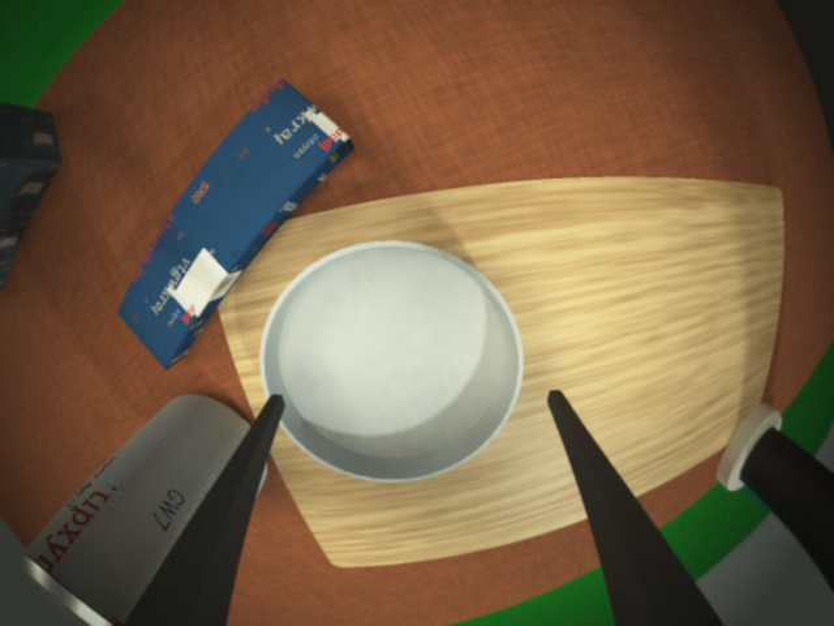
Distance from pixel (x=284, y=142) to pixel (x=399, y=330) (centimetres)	8.4 cm
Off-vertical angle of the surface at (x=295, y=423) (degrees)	5°
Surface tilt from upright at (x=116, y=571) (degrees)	0°
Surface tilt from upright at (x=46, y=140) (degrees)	0°
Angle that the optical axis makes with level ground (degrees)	75°
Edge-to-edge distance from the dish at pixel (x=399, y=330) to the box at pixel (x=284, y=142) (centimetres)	2.1 cm
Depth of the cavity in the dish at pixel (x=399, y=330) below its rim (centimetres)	1.4 cm
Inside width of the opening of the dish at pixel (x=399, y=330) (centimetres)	9.9 cm
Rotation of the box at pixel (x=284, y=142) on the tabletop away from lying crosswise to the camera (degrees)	44°
